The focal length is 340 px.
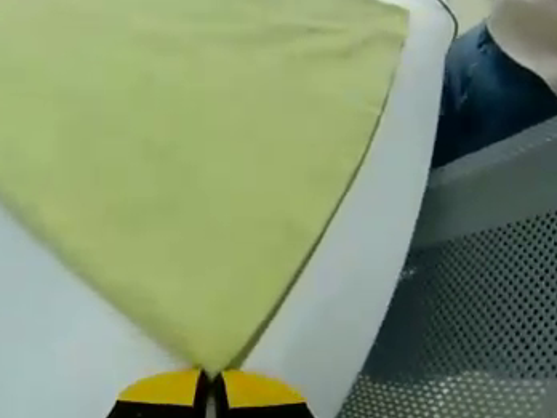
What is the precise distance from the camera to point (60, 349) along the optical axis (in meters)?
0.11

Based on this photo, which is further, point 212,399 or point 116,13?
point 116,13

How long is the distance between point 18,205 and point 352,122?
0.19 metres

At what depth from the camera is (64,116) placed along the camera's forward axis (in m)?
0.16

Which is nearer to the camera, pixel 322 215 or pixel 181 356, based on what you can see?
pixel 181 356

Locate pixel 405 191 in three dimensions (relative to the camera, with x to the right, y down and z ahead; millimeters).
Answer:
(75, -10, 189)

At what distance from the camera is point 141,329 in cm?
12.1

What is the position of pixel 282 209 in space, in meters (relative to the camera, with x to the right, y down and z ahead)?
(0.002, 0.000, 0.162)

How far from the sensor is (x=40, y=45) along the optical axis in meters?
0.18

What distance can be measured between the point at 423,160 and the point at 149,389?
0.20 metres

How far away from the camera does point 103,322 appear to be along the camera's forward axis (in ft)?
0.39

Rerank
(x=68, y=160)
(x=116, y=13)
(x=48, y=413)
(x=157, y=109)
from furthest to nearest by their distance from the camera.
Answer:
(x=116, y=13), (x=157, y=109), (x=68, y=160), (x=48, y=413)

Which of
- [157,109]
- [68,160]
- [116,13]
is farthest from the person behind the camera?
[116,13]

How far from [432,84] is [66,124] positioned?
0.28 m

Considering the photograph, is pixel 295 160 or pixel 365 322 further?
pixel 295 160

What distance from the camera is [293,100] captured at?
199 mm

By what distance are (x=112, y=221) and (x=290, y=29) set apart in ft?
0.64

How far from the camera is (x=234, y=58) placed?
0.677 ft

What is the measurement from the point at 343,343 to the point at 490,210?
0.11 m

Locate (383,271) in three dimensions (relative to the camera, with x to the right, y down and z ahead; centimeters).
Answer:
(5.2, 3.0, 16.1)

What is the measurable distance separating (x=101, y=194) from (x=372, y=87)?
0.19 metres

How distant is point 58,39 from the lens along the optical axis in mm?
186

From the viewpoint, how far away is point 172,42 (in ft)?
0.67
